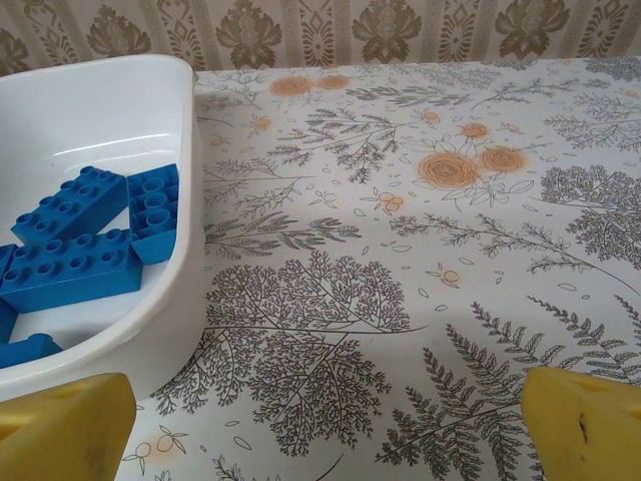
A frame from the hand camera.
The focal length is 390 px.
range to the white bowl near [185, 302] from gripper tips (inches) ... 3.3
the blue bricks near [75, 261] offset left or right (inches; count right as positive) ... -5.2
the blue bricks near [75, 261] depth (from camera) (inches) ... 8.1
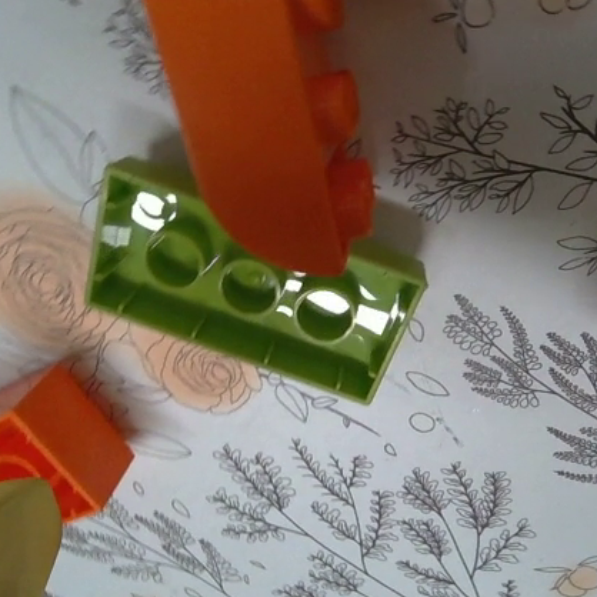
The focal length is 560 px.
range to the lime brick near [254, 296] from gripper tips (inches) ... 1.7
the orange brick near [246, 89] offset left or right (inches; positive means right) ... -0.5
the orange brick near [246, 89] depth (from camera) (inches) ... 3.0
